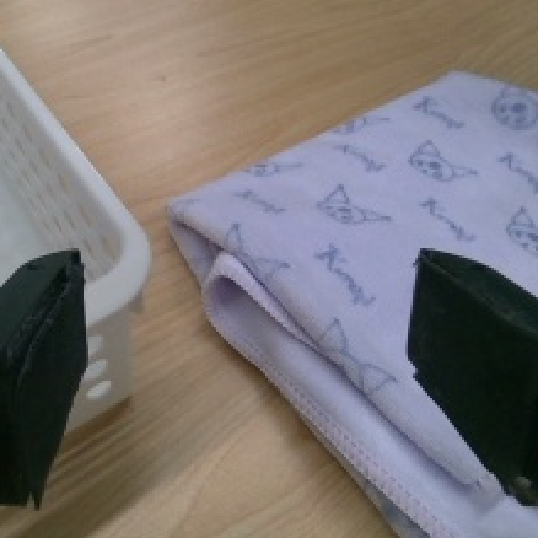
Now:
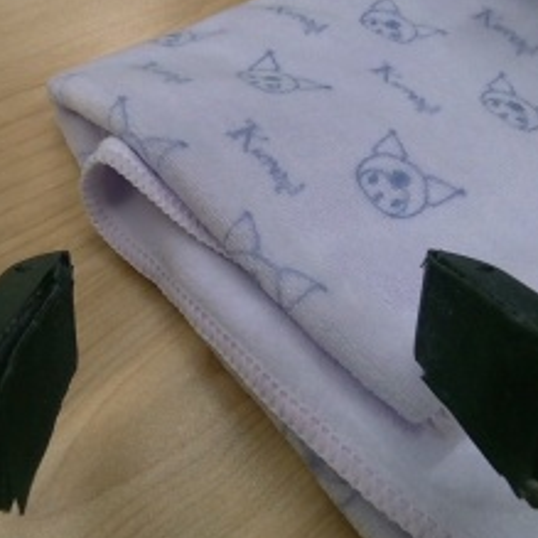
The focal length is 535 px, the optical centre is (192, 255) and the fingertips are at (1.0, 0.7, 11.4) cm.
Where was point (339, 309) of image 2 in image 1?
[407, 396]
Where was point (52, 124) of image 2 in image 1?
[166, 232]
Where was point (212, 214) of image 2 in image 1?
[310, 320]
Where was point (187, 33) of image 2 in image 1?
[272, 164]
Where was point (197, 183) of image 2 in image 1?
[298, 295]
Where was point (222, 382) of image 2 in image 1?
[310, 447]
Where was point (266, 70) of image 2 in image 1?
[339, 202]
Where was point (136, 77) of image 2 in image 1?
[241, 205]
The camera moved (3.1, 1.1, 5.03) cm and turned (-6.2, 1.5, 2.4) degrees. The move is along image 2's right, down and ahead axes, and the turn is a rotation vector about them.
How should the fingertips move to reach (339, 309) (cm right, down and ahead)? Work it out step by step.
Match in image 1: (407, 396)
Lens distortion: small
Corrected for the turn = (407, 396) rotated by (6.2, -1.5, -2.4) degrees = (391, 326)
Parallax in x = 391 - 339 = 52 px
Pixels from centre = 391 - 192 = 199 px
Depth = (focal length * move right - pixels from centre * move ahead) / parallax = (535 * 3.1 - 199 * 5.03) / 52 = (1658.5 - 1000.97) / 52 = 657.53 / 52 = 12.6 cm
Right of the camera = (x - centre x) * depth / focal length = (339 - 192) * 12.6 / 535 = 3.5 cm
Down from the camera = (y - centre y) * depth / focal length = (309 - 255) * 12.6 / 535 = 1.3 cm
Offset = (right, down, depth) - fingertips = (3.5, 1.3, 12.6) - (1.0, 0.7, 11.4) = (2.5, 0.6, 1.2) cm
Between the fingers? maybe
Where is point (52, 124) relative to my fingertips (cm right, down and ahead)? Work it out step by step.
Match in image 1: (166, 232)
Lens distortion: small
Corrected for the turn = (166, 232) rotated by (6.2, -1.5, -2.4) degrees = (149, 175)
Parallax in x = 149 - 52 = 97 px
Pixels from centre = 149 - 192 = -43 px
Depth = (focal length * move right - pixels from centre * move ahead) / parallax = (535 * 3.1 - (-43) * 5.03) / 97 = (1658.5 - (-216.29)) / 97 = 1874.79 / 97 = 19.3 cm
Right of the camera = (x - centre x) * depth / focal length = (52 - 192) * 19.3 / 535 = -5.1 cm
Down from the camera = (y - centre y) * depth / focal length = (124 - 255) * 19.3 / 535 = -4.7 cm
Offset = (right, down, depth) - fingertips = (-5.1, -4.7, 19.3) - (1.0, 0.7, 11.4) = (-6.1, -5.4, 7.9) cm
Between the fingers? no
